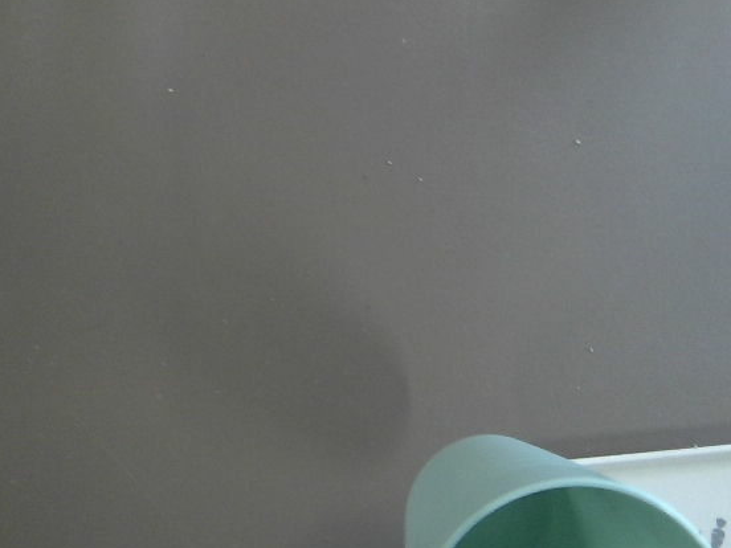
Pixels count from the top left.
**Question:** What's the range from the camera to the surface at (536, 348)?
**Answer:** approx. 12.1 in

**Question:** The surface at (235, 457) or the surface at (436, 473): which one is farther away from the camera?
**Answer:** the surface at (235, 457)

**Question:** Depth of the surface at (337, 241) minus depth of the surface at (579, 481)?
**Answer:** approx. 4.3 in

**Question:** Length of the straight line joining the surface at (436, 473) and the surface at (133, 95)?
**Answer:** approx. 8.7 in

